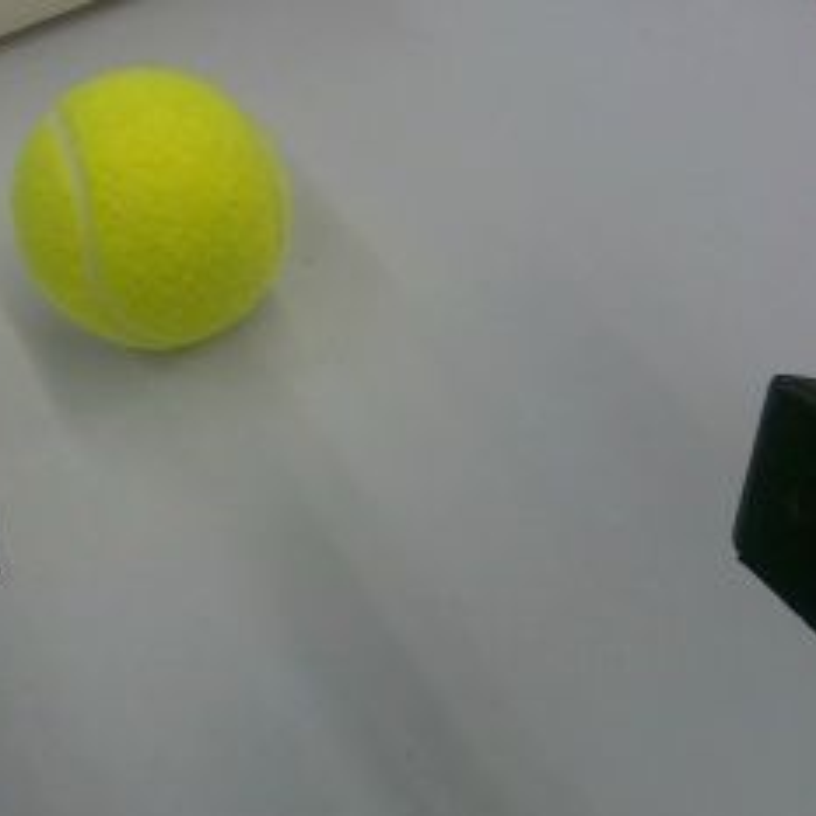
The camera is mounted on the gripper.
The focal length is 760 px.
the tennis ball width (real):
6.3 cm
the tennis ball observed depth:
16.1 cm
